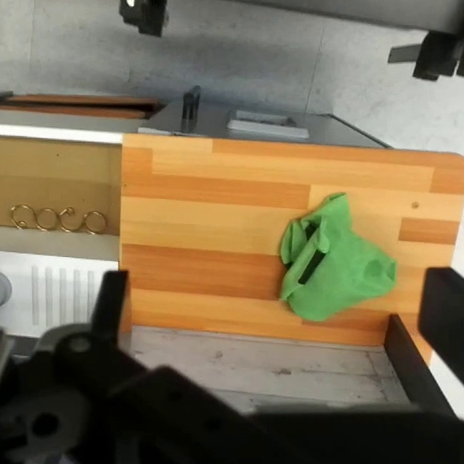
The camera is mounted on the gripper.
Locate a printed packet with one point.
Not in the image.
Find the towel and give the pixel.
(345,272)
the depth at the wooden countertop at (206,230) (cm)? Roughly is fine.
66 cm.
